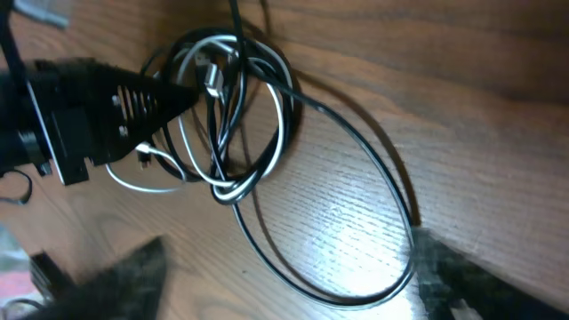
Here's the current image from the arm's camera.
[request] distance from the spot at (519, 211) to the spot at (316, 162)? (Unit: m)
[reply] Approximately 0.106 m
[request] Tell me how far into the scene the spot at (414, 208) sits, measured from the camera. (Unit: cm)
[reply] Approximately 15.6 cm
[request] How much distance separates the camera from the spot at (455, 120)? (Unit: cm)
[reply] Approximately 14.0 cm
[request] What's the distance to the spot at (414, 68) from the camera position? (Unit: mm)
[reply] Approximately 147 mm
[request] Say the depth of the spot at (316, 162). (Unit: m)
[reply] Approximately 0.187 m
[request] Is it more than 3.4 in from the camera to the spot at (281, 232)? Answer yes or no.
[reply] Yes
